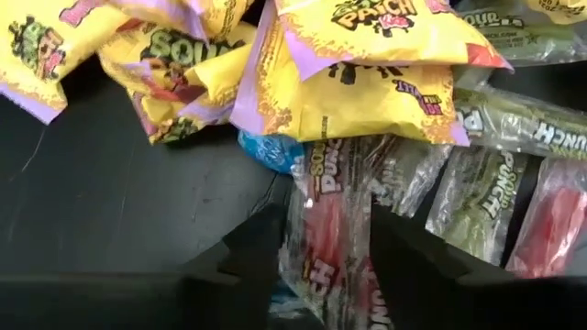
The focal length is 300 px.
Before approaching the yellow packet at (358, 100), the arm must first move 0.008 metres to the right and 0.044 metres up.
The z-distance from the camera to the yellow packet at (358, 100) is 0.088 metres.
